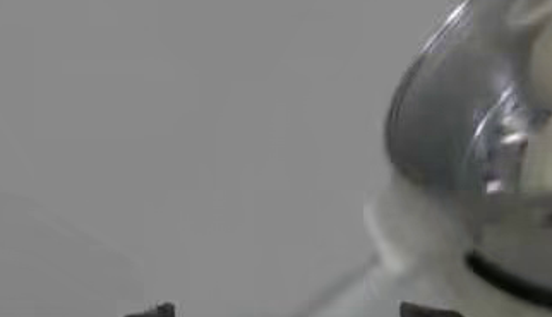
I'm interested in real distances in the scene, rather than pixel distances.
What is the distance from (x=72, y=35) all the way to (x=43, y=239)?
0.225 m

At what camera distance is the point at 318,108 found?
0.598 metres

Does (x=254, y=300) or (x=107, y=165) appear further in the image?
(x=254, y=300)

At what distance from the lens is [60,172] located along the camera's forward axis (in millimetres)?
589

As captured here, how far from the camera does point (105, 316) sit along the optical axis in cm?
64.6

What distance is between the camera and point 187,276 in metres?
0.642

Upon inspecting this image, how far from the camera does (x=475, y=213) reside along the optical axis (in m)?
0.254

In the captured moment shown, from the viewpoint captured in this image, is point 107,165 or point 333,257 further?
point 333,257

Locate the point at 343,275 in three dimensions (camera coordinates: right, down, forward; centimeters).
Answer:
(7.9, 13.7, 66.1)

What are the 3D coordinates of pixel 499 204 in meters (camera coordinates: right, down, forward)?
(0.094, 0.020, 0.239)

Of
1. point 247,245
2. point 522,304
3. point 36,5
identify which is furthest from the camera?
point 247,245

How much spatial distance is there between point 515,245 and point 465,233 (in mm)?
29

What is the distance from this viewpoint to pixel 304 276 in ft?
2.154

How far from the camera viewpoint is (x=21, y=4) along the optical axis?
53.6 cm

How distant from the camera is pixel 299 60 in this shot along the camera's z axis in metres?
0.581

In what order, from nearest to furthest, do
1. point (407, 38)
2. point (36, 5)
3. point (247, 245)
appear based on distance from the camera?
point (36, 5) < point (407, 38) < point (247, 245)

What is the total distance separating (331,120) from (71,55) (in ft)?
0.897

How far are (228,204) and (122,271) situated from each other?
0.476ft

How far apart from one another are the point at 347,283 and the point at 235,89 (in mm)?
265

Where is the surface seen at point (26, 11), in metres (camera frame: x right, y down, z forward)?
(-0.240, -0.141, 0.538)

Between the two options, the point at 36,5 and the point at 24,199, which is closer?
the point at 36,5

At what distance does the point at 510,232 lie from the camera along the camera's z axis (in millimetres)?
242

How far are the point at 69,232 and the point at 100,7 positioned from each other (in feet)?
0.797
